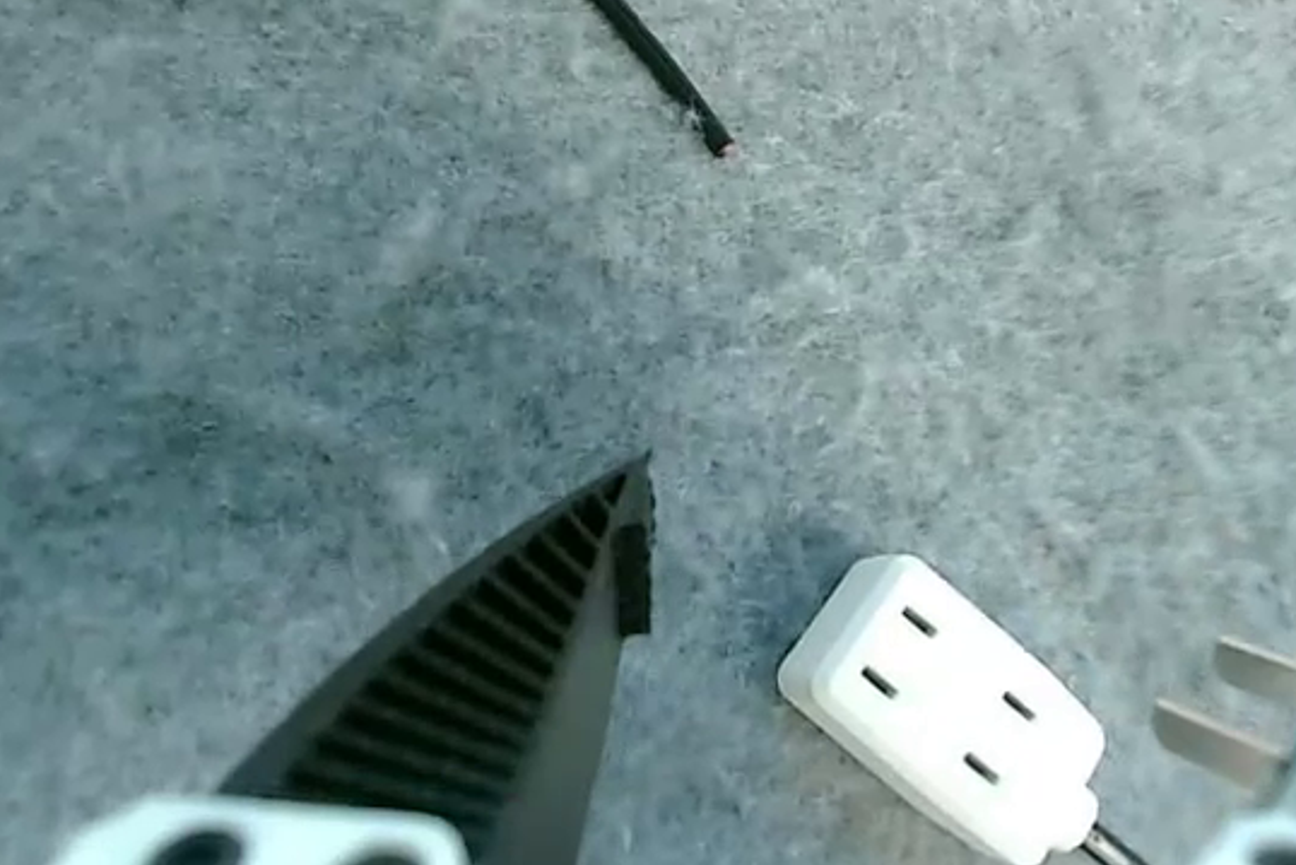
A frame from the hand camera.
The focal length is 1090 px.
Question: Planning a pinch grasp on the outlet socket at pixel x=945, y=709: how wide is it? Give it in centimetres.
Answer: 2.3 cm

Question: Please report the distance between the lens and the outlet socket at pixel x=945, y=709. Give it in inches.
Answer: 5.2 in

